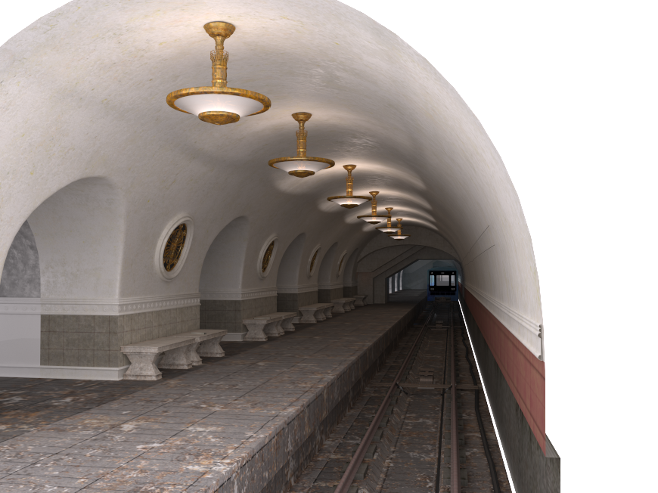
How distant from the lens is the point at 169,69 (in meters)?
7.46

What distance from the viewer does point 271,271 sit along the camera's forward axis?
18561mm

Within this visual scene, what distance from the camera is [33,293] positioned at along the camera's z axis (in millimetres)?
10326

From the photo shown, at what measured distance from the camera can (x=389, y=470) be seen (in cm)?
929

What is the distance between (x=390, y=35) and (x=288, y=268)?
667 inches

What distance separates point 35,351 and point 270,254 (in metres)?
8.31

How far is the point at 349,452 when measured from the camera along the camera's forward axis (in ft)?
32.1

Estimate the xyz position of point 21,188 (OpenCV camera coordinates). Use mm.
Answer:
(-3349, -630, 7306)

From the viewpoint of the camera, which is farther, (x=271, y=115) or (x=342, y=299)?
(x=342, y=299)

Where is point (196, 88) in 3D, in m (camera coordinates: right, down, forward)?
(-1.20, -1.42, 6.07)

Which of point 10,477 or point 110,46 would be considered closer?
point 10,477

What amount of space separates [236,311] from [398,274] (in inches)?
1920

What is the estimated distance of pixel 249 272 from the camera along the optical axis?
54.1 feet

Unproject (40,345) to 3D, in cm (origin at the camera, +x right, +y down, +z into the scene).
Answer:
(-444, 152, 1027)

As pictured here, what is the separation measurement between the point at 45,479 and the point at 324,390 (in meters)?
4.88

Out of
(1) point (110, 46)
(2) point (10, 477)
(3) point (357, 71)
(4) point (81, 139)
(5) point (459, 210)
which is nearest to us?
(2) point (10, 477)

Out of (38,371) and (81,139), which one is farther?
(38,371)

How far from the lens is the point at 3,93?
6.19m

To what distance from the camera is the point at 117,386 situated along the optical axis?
9.44 metres

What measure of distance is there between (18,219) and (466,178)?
519 centimetres

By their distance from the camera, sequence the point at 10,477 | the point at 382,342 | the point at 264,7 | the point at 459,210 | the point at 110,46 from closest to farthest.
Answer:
the point at 10,477
the point at 264,7
the point at 110,46
the point at 459,210
the point at 382,342

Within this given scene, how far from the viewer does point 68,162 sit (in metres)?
7.80

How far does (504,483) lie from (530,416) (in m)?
3.12
